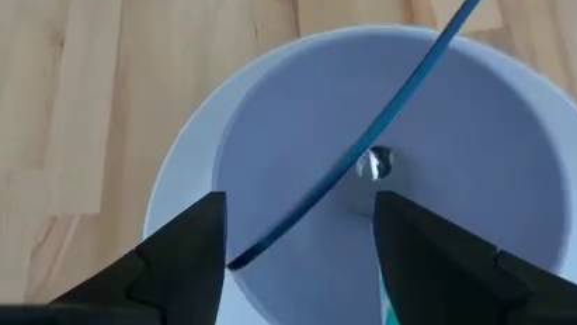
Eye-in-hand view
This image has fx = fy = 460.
What's the camera depth reading for the point at (268, 86)? No need to be exact.
22 cm.
i need the depth for the point at (466, 290)
No need to be exact.
7 cm.
depth from camera for the point at (40, 301)
No need to be exact.
28 cm.
